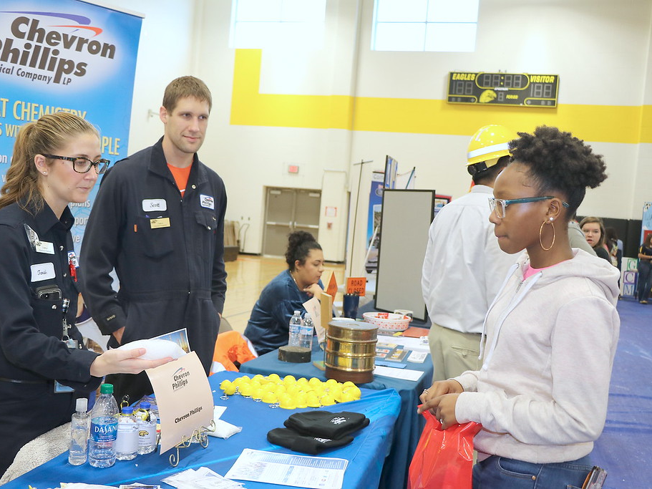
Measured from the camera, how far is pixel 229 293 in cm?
910

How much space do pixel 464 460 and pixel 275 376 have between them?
3.13 feet

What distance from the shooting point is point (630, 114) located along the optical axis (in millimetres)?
12835

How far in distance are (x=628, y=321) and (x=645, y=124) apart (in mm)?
6018

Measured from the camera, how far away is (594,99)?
42.5 feet

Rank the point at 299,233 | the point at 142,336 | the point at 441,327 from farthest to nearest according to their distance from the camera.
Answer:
the point at 299,233
the point at 441,327
the point at 142,336

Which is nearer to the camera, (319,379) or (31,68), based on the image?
(319,379)

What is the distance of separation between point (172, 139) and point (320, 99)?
1240 centimetres

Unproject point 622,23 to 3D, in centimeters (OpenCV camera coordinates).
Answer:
(650, -483, 1283)

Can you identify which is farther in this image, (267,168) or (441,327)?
(267,168)

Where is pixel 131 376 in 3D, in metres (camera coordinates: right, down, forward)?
(-0.72, 0.49, 2.15)

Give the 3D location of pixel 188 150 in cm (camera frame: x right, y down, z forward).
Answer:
(-53, -36, 223)

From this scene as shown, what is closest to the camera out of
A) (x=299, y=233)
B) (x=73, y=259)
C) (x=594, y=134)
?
(x=73, y=259)

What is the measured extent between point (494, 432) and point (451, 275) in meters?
1.22

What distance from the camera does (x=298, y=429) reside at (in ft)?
5.38

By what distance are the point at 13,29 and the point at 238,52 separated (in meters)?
12.2

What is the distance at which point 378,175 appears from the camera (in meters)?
7.22

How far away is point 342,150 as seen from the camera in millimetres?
13964

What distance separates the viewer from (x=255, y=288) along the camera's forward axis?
1001 cm

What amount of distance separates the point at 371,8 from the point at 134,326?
13.3 metres

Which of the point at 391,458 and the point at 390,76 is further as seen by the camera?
the point at 390,76

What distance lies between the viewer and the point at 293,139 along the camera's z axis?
47.3 ft

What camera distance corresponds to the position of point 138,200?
2212 mm
